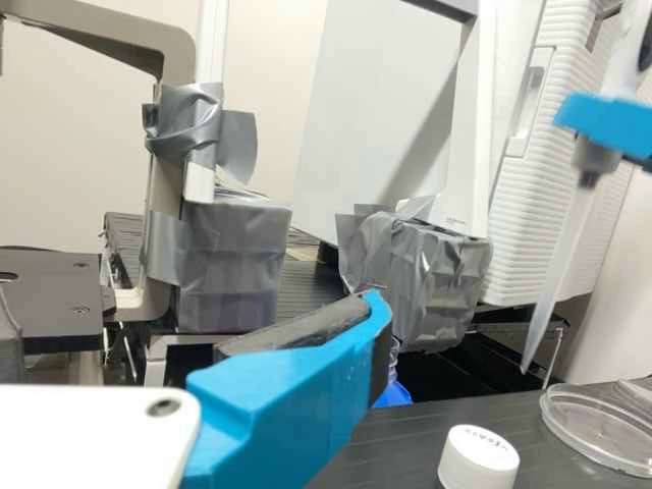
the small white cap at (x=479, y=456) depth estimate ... 23.9 cm
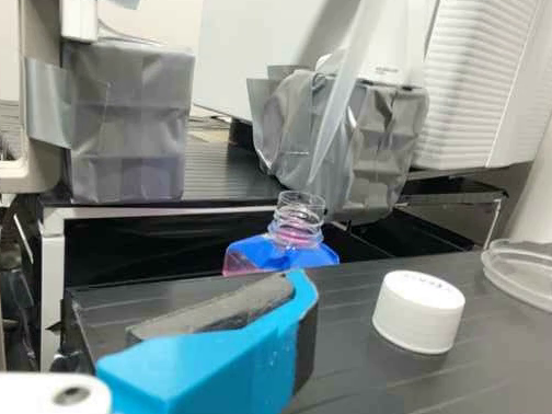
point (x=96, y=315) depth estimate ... 21.4 cm
